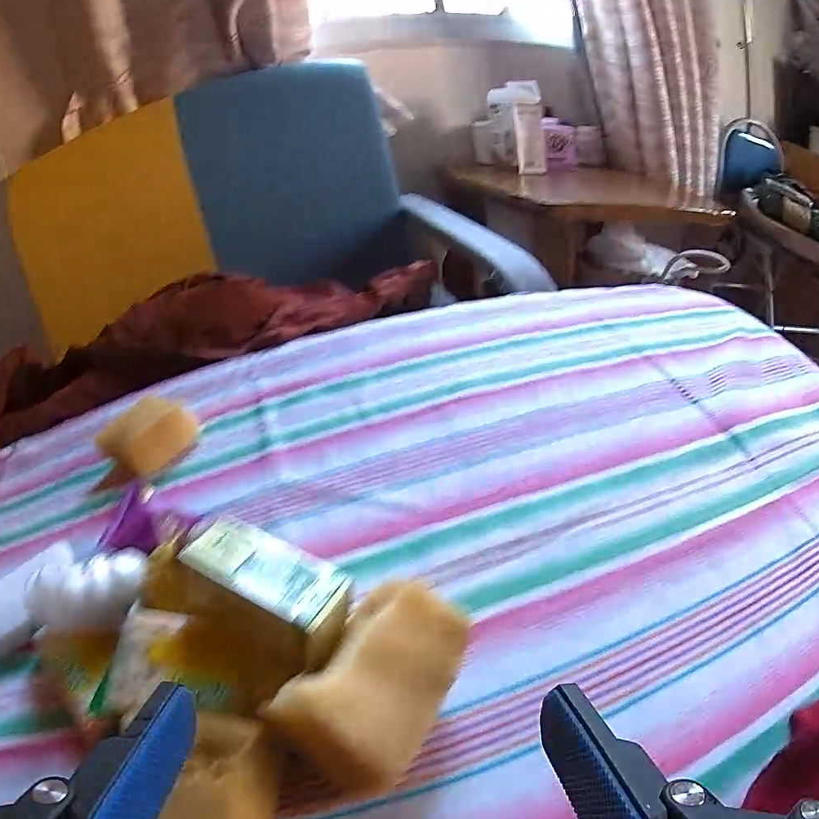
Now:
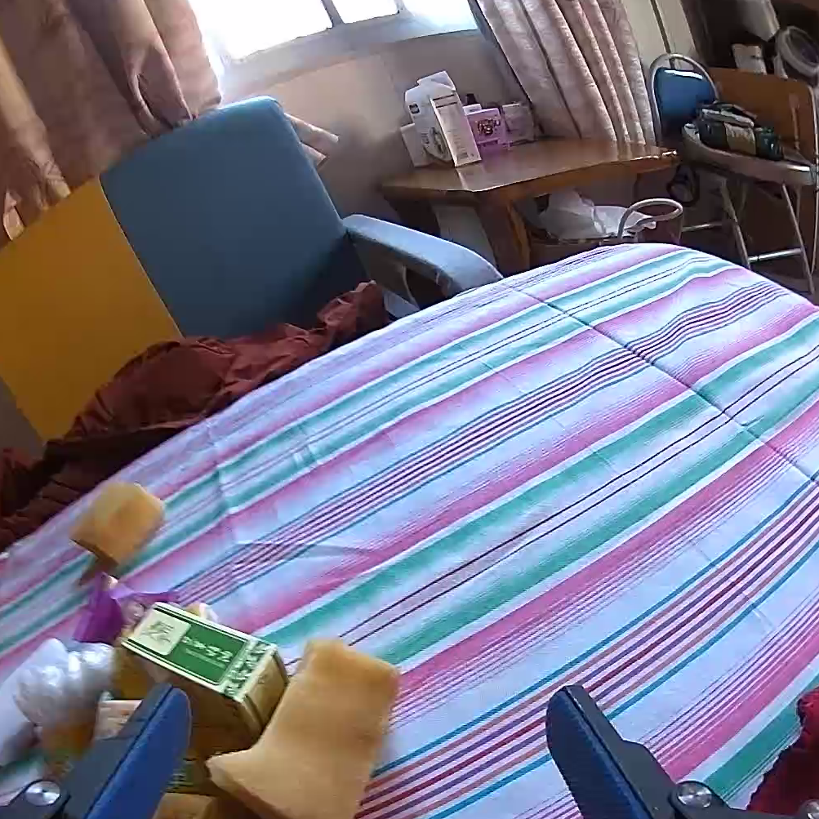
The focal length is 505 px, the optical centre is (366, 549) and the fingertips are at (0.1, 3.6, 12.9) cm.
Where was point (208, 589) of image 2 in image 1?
[245, 519]
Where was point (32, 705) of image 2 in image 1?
[44, 607]
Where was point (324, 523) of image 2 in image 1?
[375, 476]
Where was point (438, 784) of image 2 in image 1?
[482, 738]
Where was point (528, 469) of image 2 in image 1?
[579, 468]
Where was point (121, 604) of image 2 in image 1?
[155, 517]
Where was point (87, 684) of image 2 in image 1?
[113, 594]
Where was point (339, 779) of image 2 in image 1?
[405, 718]
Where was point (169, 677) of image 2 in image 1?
[220, 599]
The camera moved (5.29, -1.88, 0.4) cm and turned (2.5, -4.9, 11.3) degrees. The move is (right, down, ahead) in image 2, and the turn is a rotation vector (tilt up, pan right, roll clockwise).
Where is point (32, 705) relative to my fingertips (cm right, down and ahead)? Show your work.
In image 1: (44, 607)
Lens distortion: too large to triangulate
Estimated depth: about 23.1 cm
Right of the camera: about -19.0 cm
Down from the camera: about 8.9 cm
Offset = (right, down, depth) - fingertips = (-19.0, 8.9, 23.1) - (0.1, 3.6, 12.9) = (-19.1, 5.3, 10.2) cm
Would closing now pinch that exact spot? no
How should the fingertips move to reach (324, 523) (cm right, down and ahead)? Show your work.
In image 1: (375, 476)
Lens distortion: small
Corrected for the turn = (375, 476) rotated by (-2.5, 4.9, -11.3) degrees = (406, 493)
Shift in x = 406 - 324 = 82 px
Pixels from centre = 406 - 366 = 40 px
Depth = (focal length * move right - pixels from centre * move ahead) / shift = (505 * 5.29 - 40 * 0.4) / 82 = (2671.45 - 16) / 82 = 2655.45 / 82 = 32.4 cm
Right of the camera = (x - centre x) * depth / focal length = (324 - 366) * 32.4 / 505 = -2.7 cm
Down from the camera = (y - centre y) * depth / focal length = (523 - 549) * 32.4 / 505 = -1.7 cm
Offset = (right, down, depth) - fingertips = (-2.7, -1.7, 32.4) - (0.1, 3.6, 12.9) = (-2.8, -5.3, 19.5) cm
Would closing now pinch that exact spot? no
